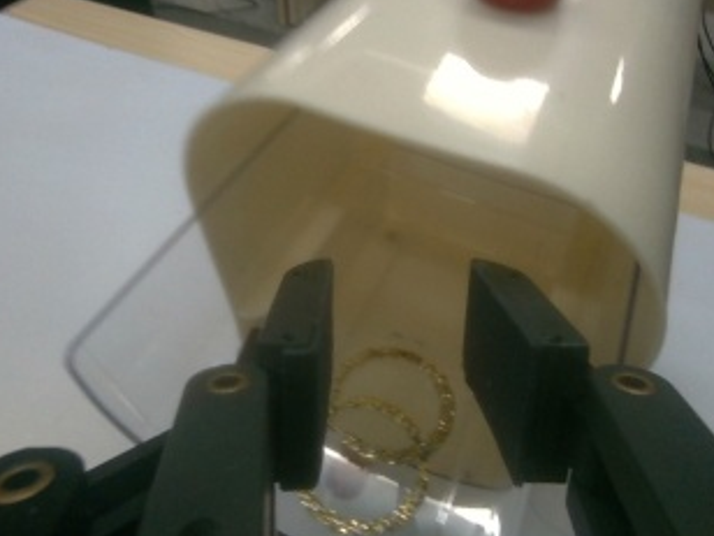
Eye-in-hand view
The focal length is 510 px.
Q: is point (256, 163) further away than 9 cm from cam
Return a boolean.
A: true
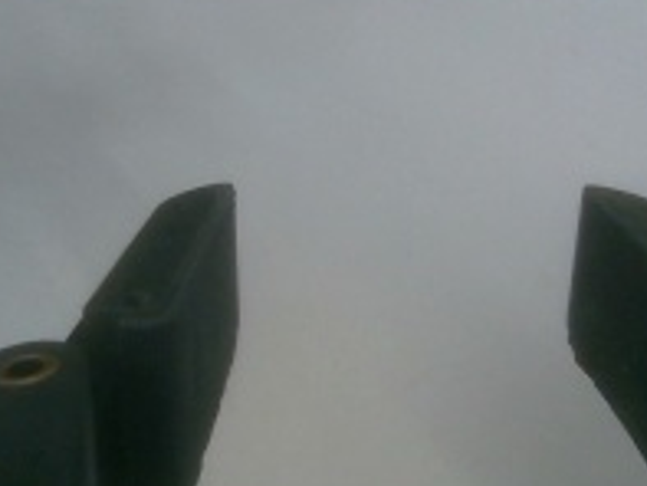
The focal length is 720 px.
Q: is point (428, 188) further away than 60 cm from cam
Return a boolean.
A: false
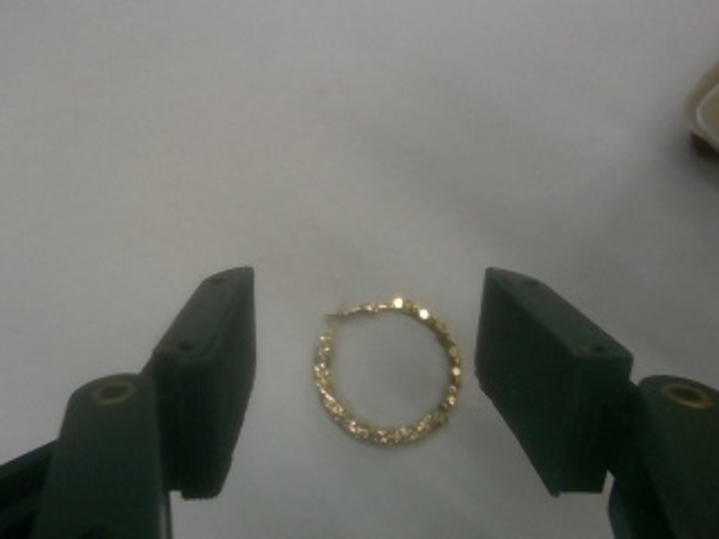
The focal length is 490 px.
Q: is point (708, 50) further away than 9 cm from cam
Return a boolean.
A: true
